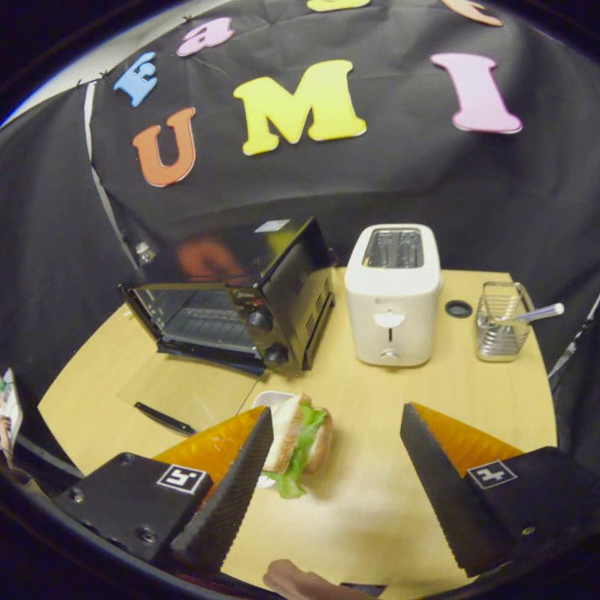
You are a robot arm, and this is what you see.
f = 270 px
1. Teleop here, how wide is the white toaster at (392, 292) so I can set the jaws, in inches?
roughly 4.7 inches
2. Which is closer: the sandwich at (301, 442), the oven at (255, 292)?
the sandwich
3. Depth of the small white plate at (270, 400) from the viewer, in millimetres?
roughly 348 millimetres
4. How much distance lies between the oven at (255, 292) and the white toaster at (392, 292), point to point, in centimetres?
roughly 16.3 centimetres
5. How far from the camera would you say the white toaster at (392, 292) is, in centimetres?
roughly 31.8 centimetres
